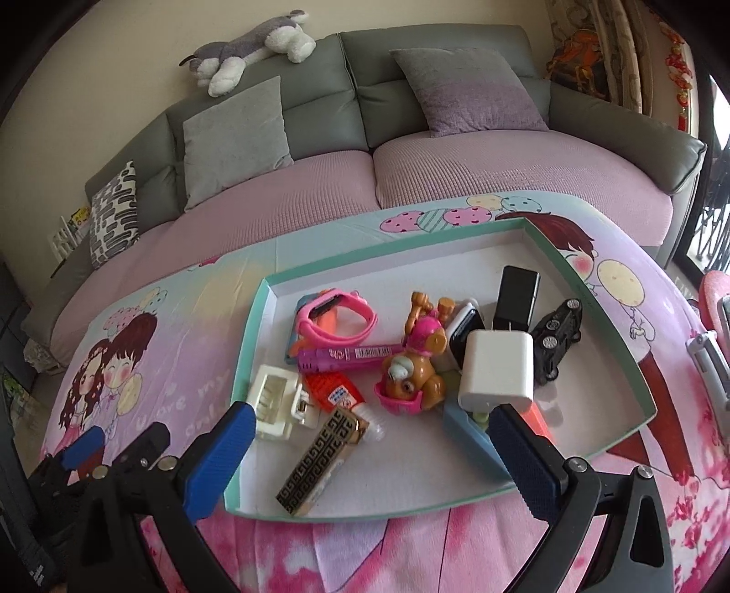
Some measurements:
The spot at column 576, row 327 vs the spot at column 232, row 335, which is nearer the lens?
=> The spot at column 576, row 327 is closest.
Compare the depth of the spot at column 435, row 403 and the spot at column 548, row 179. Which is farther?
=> That's the spot at column 548, row 179.
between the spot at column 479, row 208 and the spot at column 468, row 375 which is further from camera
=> The spot at column 479, row 208 is further away.
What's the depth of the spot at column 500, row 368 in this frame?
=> The spot at column 500, row 368 sits about 0.139 m away.
